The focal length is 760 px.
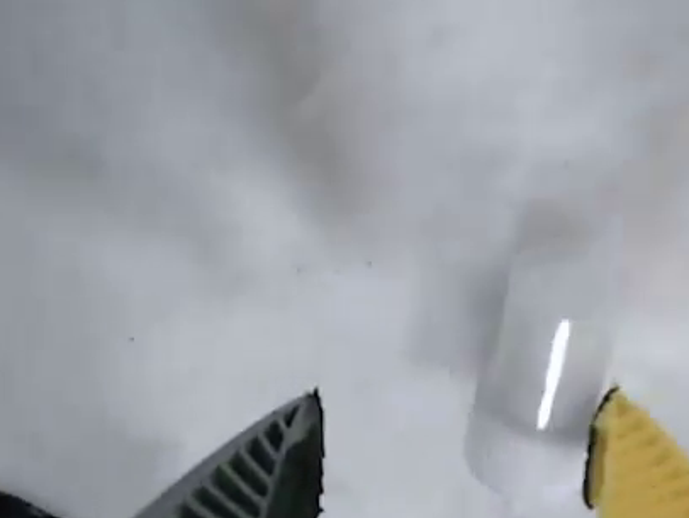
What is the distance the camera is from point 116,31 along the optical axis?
0.11 metres

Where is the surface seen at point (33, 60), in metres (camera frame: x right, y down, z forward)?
(-0.045, -0.029, 0.116)

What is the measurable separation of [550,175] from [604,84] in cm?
1.5

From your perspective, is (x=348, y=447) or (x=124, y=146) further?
(x=348, y=447)

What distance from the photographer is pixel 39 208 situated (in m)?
0.14

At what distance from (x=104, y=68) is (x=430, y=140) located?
0.05 m

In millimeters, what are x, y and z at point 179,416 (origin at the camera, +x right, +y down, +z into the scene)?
(-37, 35, 170)

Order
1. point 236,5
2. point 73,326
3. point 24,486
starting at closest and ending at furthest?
point 236,5
point 73,326
point 24,486

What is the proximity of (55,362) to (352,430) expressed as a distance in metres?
0.07

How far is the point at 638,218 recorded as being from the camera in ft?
0.36

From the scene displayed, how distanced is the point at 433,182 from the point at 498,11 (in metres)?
0.03

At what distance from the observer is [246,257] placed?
13.1 cm

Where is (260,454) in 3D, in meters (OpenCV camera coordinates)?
(-0.012, 0.029, 0.113)

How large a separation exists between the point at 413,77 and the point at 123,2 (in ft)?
0.13

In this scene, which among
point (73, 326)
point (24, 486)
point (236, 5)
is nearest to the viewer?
point (236, 5)

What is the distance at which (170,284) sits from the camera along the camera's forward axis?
0.14m

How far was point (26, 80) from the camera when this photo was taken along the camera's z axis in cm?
11.8

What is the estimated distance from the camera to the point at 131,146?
12.1cm

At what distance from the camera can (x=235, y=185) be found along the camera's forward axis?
121 mm

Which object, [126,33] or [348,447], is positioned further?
[348,447]

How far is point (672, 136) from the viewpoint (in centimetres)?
10.1

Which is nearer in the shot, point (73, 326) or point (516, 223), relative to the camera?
point (516, 223)
